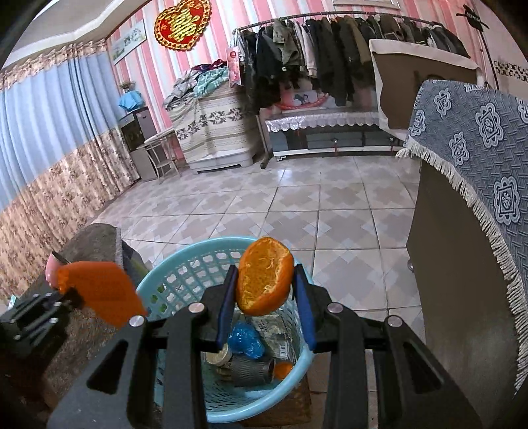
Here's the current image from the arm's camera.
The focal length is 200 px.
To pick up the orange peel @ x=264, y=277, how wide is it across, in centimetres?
Approximately 2.9 centimetres.

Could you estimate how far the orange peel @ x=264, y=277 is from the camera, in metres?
About 0.102 metres.

